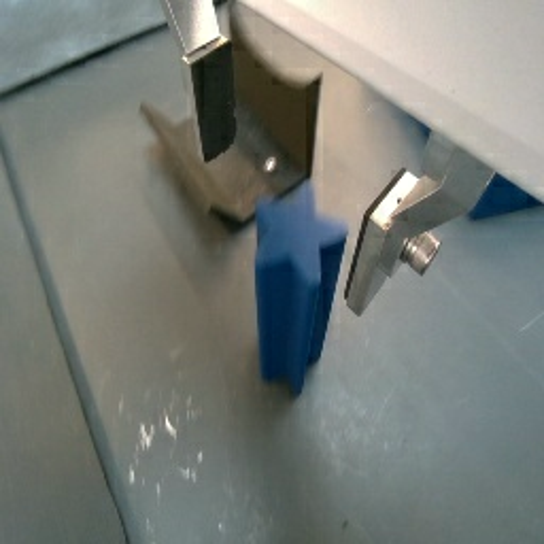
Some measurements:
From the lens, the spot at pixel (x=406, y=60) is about 7 cm away.
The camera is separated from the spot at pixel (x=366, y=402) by 21 cm.
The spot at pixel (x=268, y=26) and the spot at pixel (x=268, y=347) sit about 36 cm from each other.
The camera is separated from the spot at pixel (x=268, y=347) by 19 cm.
